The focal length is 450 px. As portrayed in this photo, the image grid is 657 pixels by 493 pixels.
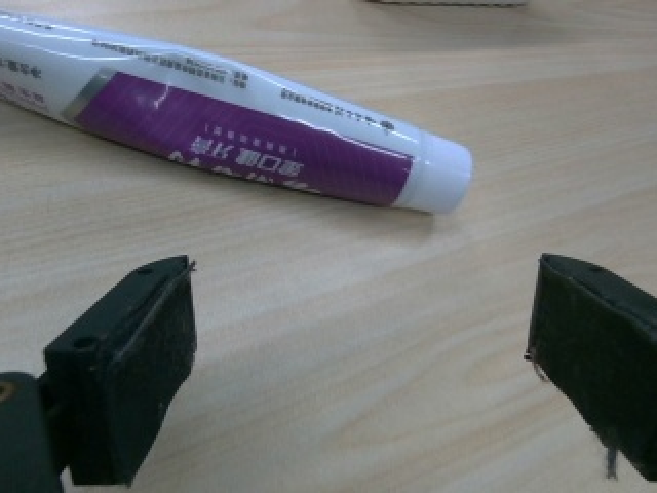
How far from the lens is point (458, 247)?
0.17 meters

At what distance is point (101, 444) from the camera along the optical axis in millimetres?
63

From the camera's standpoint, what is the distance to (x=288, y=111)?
0.14 metres

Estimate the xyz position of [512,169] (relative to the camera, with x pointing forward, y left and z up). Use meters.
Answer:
(0.206, -0.085, 0.036)

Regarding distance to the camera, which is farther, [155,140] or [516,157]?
[516,157]

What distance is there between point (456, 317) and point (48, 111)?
151 mm

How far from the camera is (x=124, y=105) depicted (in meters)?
0.14

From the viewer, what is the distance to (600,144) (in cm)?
23.7

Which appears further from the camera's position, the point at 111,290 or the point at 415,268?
the point at 415,268

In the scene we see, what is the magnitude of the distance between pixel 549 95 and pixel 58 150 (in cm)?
24.1

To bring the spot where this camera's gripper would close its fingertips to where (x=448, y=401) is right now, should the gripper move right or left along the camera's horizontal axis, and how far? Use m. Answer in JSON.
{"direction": "right", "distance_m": 0.028}

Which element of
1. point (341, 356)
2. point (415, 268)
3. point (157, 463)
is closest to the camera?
point (157, 463)

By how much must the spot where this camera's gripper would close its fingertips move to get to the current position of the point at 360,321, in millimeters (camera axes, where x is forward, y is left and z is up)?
(32, -1, -17)

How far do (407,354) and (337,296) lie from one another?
0.03 meters

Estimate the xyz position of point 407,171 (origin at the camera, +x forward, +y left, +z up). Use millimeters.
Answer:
(153, -27, 26)

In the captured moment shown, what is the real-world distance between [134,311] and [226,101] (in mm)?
91

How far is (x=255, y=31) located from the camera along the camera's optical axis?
204 mm

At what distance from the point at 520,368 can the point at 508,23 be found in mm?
223

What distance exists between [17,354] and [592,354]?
5.13 inches

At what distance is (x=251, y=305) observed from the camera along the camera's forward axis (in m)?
0.14

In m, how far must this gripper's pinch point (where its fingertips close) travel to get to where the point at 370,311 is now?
0.04

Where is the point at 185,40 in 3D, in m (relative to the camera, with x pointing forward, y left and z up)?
(0.189, 0.061, 0.088)

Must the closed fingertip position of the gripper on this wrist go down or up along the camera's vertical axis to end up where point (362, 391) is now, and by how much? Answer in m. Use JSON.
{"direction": "down", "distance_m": 0.036}

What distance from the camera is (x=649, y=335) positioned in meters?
0.06

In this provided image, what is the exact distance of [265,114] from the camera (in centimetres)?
14.5

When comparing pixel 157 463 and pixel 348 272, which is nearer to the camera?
pixel 157 463

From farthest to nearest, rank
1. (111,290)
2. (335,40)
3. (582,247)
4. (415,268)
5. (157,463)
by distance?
(335,40) > (582,247) > (415,268) > (157,463) > (111,290)
